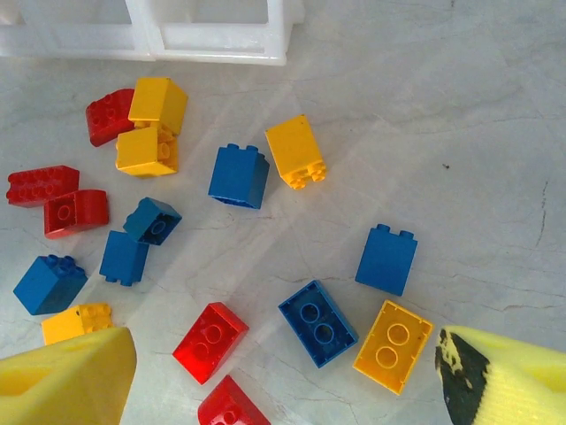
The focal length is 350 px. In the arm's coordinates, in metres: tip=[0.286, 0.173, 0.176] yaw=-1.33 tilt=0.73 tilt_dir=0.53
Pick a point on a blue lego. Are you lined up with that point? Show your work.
Blue lego: pixel (317, 321)
Where the gripper would land if it went straight down: (338, 315)
Offset right in the picture ≈ -0.015 m
Offset up in the picture ≈ -0.005 m
Picture right, in the arm's axes = (cos(yaw), sin(yaw)) = (cos(-1.33), sin(-1.33)) = (0.238, -0.971)
Picture up, in the arm's axes = (-sin(yaw), cos(yaw)) = (0.971, 0.238)
Move = offset right × picture right + offset up × picture up = -0.015 × (0.238, -0.971) + (-0.005) × (0.971, 0.238) = (-0.008, 0.013) m
New position = tip + move = (0.286, 0.173) + (-0.008, 0.013) = (0.278, 0.186) m
Length of the move = √((-0.008)² + 0.013²) = 0.015 m
Lined up (within 0.02 m)? 0.015 < 0.02, so yes
